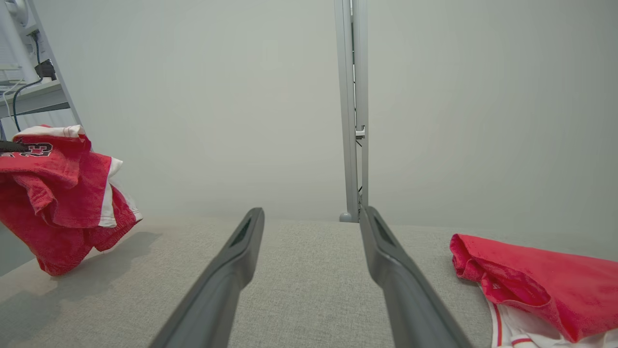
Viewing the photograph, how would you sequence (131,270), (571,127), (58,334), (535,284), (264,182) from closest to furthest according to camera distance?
(535,284)
(58,334)
(131,270)
(571,127)
(264,182)

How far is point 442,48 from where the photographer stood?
532mm

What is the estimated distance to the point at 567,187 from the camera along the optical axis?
1.799 feet

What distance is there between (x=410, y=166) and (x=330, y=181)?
0.740 ft

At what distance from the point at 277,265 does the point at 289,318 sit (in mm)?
92

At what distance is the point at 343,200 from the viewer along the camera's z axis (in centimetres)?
73.2

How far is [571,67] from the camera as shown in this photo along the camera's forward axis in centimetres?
46.8

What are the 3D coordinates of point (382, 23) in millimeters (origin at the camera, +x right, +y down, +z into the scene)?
(172, -348, 550)

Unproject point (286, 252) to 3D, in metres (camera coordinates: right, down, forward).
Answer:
(-0.034, 0.124, 0.372)

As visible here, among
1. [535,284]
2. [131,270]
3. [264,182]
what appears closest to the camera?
[535,284]

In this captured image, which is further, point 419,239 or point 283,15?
point 283,15

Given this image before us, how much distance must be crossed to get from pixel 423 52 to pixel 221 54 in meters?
0.528

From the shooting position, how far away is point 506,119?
1.772 ft

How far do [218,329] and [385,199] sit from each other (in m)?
0.691

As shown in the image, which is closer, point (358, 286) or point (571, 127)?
point (358, 286)

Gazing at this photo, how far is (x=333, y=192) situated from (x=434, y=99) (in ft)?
1.197

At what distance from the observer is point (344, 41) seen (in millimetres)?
585

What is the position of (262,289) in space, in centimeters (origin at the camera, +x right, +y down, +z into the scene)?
(-5.7, 14.6, 30.1)

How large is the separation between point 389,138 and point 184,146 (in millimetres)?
656

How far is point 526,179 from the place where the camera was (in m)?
0.571

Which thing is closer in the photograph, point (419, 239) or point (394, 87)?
point (419, 239)

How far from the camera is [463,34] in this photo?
0.510 m

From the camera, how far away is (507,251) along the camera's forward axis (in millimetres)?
266
